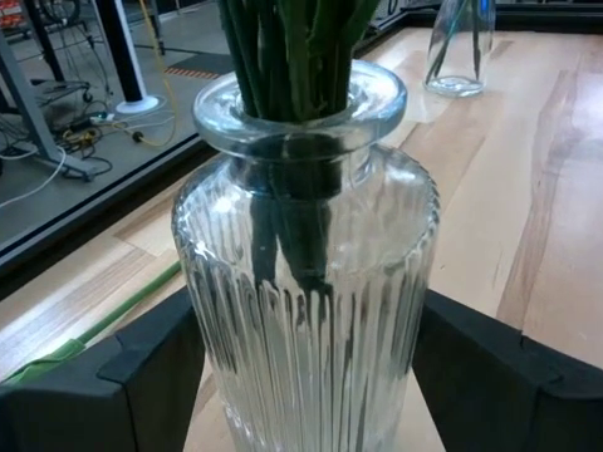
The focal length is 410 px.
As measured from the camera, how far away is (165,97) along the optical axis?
285.2cm

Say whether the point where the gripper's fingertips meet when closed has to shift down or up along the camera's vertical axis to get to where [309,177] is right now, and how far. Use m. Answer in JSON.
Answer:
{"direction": "up", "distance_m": 0.027}

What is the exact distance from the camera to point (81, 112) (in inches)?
105.36

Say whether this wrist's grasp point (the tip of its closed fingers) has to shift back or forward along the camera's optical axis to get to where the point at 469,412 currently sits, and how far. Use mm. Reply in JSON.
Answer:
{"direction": "back", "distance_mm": 31}

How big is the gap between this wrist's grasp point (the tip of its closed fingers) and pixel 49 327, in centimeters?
15.9

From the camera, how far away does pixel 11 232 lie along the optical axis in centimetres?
167.1

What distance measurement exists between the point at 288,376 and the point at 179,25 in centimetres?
530.3

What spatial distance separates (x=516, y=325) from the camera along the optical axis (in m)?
0.189

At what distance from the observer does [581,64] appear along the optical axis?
1.469 feet

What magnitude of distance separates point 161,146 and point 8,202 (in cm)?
81.5

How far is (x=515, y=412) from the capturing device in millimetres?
67

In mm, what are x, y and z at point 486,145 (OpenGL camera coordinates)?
(141, 62, -324)

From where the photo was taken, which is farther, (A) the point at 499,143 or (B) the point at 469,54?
(B) the point at 469,54

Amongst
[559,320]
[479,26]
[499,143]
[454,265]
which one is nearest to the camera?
[559,320]

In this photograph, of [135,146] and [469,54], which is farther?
[135,146]

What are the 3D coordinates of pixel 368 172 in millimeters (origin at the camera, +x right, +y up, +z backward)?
(10, 8, -64)

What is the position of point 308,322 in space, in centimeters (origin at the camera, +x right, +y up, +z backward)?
(0.1, -1.5, -6.4)

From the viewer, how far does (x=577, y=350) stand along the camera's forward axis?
0.582 ft

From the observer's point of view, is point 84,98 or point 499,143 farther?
point 84,98

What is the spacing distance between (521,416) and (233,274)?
5.0cm

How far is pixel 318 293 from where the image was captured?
61 millimetres

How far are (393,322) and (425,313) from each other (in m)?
0.027

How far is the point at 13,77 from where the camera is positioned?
184.9cm

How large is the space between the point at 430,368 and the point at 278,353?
0.042 m

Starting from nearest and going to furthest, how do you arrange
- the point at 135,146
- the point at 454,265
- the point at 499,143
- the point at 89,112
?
the point at 454,265 → the point at 499,143 → the point at 135,146 → the point at 89,112

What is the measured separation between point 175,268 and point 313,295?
0.181 meters

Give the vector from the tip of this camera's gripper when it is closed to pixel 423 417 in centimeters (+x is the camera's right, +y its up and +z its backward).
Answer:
(4.5, -5.3, -4.7)
